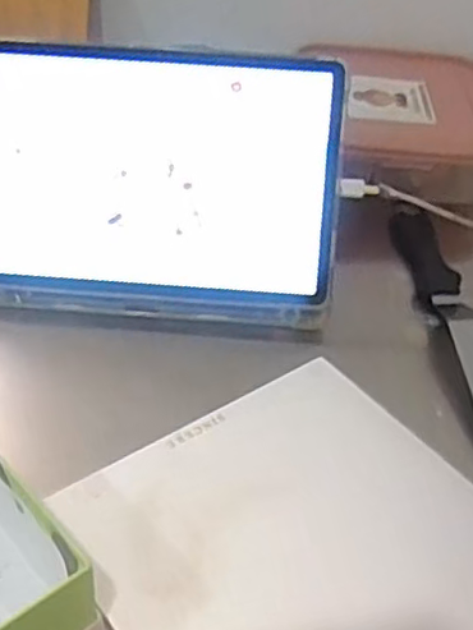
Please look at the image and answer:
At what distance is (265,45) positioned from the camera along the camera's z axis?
73.1 centimetres

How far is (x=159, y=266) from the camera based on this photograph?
53.0 cm

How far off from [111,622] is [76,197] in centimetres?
29.1

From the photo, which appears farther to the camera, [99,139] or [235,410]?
[99,139]

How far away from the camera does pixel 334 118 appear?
53.8 centimetres

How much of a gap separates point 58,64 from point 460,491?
0.374 metres

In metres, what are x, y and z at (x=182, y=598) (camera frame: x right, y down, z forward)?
(-0.027, 0.140, 0.366)

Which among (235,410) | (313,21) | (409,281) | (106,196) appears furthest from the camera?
(313,21)

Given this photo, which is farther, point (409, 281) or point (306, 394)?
point (409, 281)

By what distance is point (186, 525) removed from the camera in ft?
1.296

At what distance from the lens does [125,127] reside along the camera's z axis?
1.726 ft

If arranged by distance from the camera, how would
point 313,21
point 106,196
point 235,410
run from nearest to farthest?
point 235,410 → point 106,196 → point 313,21

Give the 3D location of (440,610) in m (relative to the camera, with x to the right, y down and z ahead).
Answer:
(0.101, 0.145, 0.372)

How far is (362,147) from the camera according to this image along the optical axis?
2.081 ft

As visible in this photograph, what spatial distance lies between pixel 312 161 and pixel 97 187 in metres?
0.144

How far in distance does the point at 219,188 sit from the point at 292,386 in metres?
0.145

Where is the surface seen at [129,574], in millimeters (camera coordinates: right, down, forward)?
(-53, 130, 371)

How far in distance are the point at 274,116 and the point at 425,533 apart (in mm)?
287

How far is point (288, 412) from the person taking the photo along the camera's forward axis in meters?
0.458

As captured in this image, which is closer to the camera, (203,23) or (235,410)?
(235,410)

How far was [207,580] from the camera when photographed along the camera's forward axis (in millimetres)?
374

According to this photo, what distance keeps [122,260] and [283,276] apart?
110 millimetres

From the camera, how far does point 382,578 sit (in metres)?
0.381
